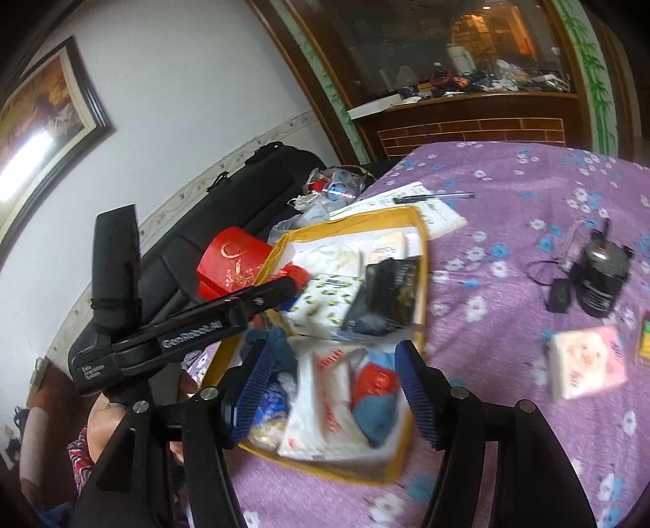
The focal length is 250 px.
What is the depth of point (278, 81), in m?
1.298
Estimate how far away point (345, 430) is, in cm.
16.3
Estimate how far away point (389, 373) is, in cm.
17.9
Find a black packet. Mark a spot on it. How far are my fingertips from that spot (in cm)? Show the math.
Where the fingertips would meet: pixel (333, 348), depth ≈ 12.9 cm
Black packet: pixel (382, 307), depth ≈ 19.7 cm
Ahead = object depth - fingertip depth = 19.7 - 12.9 = 6.8 cm
Right of the fingertips ≈ 4.0 cm
Down from the fingertips ≈ -1.4 cm
Straight-line distance = √(ahead² + right² + down²) = √(6.8² + 4.0² + (-1.4)²) = 8.0 cm
